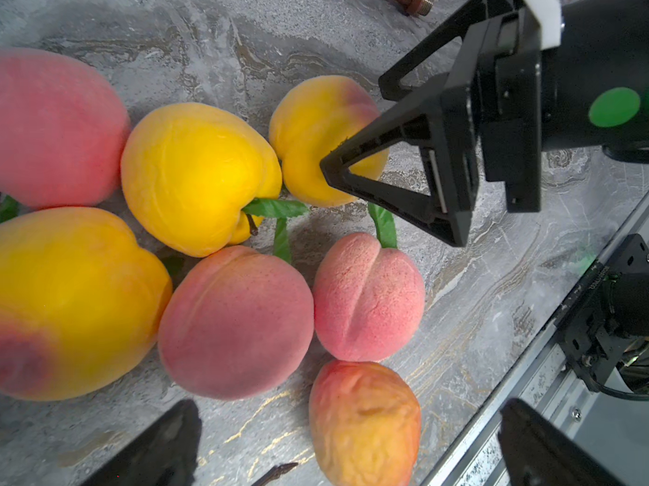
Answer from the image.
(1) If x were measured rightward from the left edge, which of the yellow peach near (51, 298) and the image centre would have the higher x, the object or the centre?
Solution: the centre
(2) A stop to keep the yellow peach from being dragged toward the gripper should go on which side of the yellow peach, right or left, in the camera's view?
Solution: right
